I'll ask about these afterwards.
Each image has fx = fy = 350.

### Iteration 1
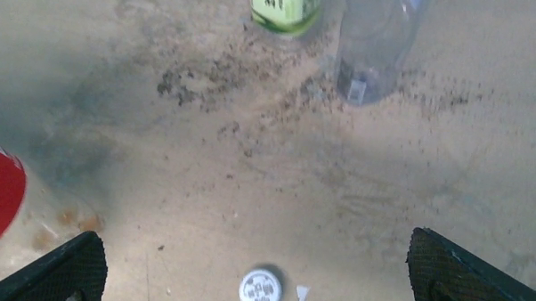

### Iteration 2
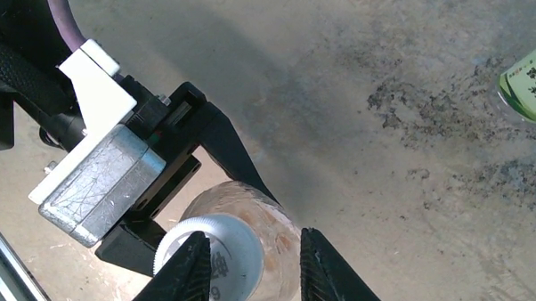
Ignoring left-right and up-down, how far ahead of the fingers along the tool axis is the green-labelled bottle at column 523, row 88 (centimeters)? About 22 cm
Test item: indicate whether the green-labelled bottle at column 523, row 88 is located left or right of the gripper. Right
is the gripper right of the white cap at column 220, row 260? Yes
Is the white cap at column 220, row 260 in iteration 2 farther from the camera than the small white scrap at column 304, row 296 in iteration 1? No
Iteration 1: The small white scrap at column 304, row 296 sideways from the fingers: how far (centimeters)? Right: 3 cm
